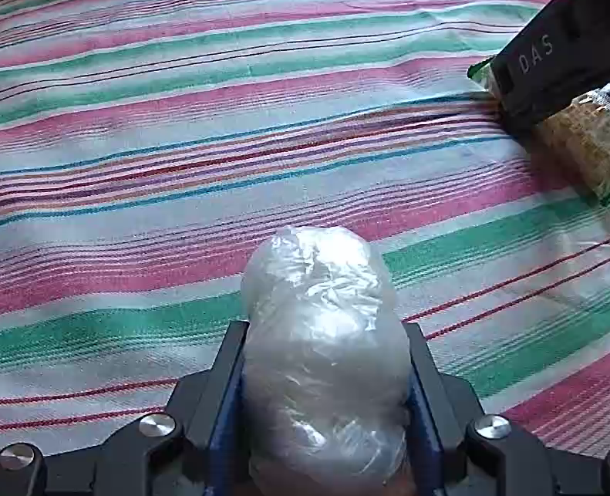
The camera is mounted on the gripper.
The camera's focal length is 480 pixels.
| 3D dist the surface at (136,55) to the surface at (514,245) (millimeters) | 213 |
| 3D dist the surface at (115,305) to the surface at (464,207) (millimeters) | 122 |
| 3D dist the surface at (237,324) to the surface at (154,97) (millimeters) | 138 |
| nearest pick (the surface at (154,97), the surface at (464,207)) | surface at (464,207) |
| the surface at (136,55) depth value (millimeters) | 235 |
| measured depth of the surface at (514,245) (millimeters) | 151 |
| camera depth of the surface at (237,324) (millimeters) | 116 |
